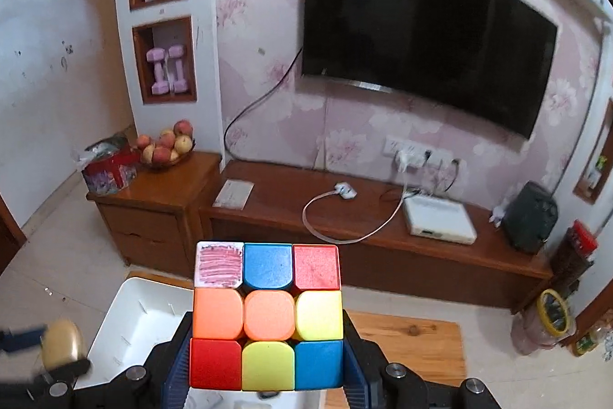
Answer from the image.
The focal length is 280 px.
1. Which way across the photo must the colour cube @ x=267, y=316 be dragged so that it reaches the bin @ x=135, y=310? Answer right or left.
left
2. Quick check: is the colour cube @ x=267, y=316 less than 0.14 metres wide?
yes
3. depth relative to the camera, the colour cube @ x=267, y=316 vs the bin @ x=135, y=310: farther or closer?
closer
